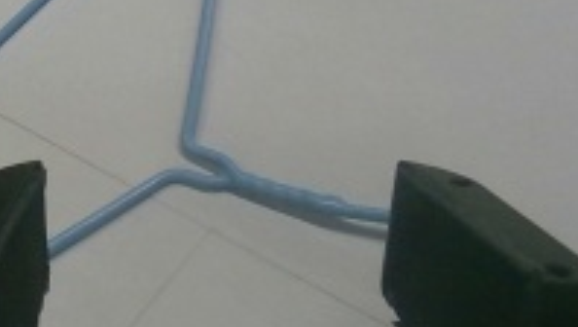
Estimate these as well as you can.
I'd like the distance from the camera to the table seen at (316, 45). (in mm)

239 millimeters.

What's the depth to the spot at (500, 232)? (in mm)

84 millimeters.

Quick one: depth of the spot at (512, 121)? (in mm)

215 millimeters.

Checking: how far is the spot at (334, 27) from my camera right now? (in mm)

245 millimeters.

Find the distance between the spot at (153, 293) and the camera. (in mm)

171 millimeters.

Estimate the camera's range to the spot at (267, 80). (in mm)

227 millimeters.

Q: distance between the table seen at (316, 45) and the spot at (153, 293)? (in mm)

114 millimeters.

